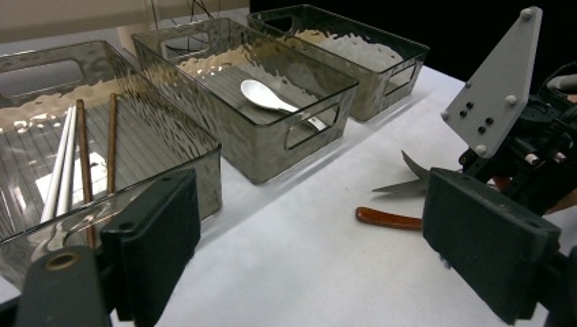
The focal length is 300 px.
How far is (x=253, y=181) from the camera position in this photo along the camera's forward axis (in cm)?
30.8

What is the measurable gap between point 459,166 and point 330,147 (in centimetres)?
16.3

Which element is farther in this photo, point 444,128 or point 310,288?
point 444,128

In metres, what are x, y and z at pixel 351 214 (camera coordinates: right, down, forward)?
(0.063, 0.050, 0.293)

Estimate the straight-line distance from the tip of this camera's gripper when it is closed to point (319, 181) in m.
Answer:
0.210

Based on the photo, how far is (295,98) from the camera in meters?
0.428

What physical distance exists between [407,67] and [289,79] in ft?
0.552

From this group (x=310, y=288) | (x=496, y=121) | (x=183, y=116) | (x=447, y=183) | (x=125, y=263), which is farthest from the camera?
(x=183, y=116)

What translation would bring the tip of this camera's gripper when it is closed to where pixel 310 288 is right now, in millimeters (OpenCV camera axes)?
(9, 91, 120)

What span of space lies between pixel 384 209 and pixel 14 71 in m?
0.426

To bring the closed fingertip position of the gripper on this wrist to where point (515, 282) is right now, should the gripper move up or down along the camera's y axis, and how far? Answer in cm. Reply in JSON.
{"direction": "down", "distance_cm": 1.9}

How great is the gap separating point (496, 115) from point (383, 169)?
15.9cm

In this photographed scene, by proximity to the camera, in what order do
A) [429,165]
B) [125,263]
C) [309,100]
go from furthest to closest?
1. [309,100]
2. [429,165]
3. [125,263]

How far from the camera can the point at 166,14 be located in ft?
5.146

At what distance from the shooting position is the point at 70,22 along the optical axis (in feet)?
4.300

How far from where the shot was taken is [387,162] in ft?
1.173

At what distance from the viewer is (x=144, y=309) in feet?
0.226

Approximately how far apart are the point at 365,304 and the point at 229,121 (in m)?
0.199

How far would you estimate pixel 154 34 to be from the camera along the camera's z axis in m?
0.399

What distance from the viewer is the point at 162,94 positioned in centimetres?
28.7

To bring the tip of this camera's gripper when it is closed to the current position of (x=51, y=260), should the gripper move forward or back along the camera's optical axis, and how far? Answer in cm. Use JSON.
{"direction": "back", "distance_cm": 5.3}

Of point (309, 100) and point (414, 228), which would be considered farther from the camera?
point (309, 100)

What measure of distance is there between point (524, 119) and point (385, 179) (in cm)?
15.8

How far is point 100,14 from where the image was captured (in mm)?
1372

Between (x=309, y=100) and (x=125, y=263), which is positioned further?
(x=309, y=100)

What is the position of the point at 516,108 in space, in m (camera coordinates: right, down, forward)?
(0.143, -0.035, 0.184)

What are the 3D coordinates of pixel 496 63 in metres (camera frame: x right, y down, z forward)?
(0.139, -0.067, 0.196)
